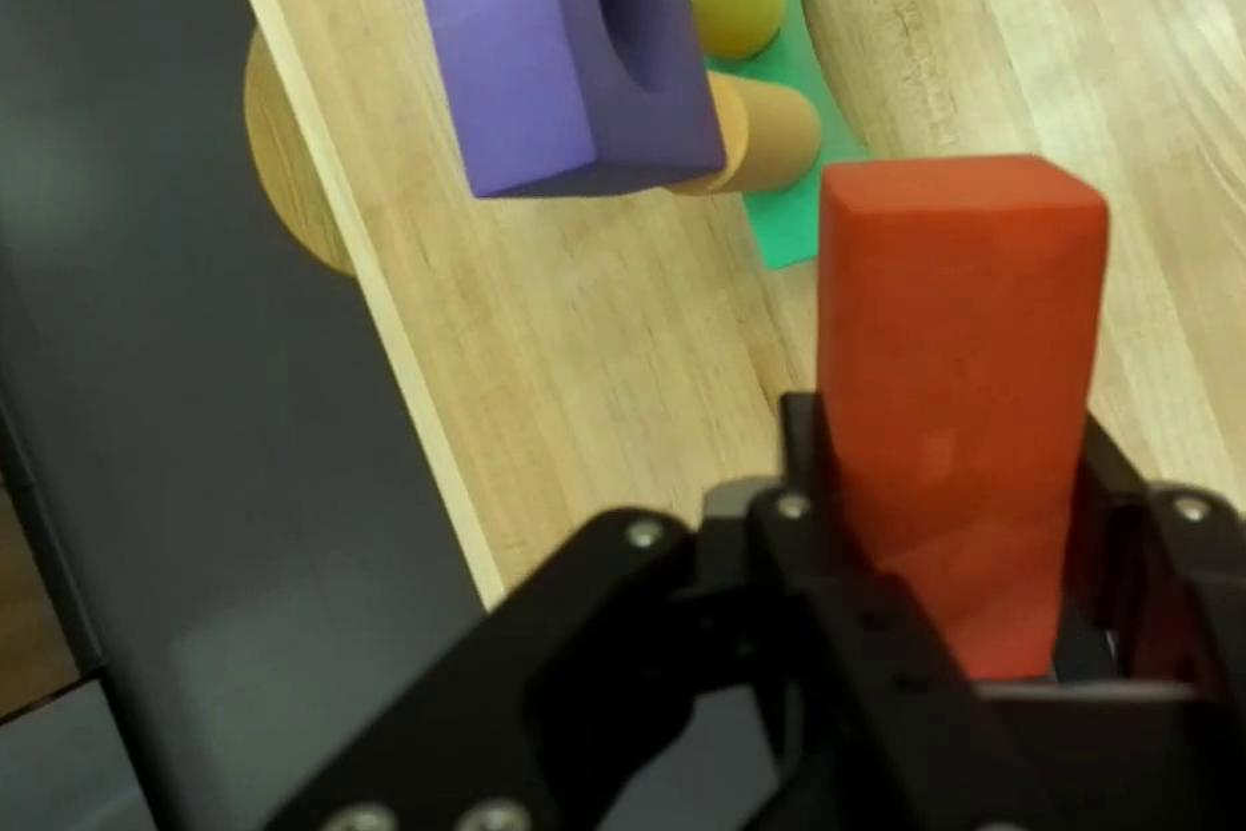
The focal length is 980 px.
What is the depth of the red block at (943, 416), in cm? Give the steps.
True size ≈ 3.8 cm
Edge pixels: (826, 415), (1085, 419)
Apparent size = √((1085 − 826)² + (419 − 415)²) = 259 px
Depth = focal length × true size / apparent size = 980 × 3.8 / 259 = 14.4 cm
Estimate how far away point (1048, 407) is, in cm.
14.3
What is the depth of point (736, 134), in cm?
28.7
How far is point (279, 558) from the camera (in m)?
2.053
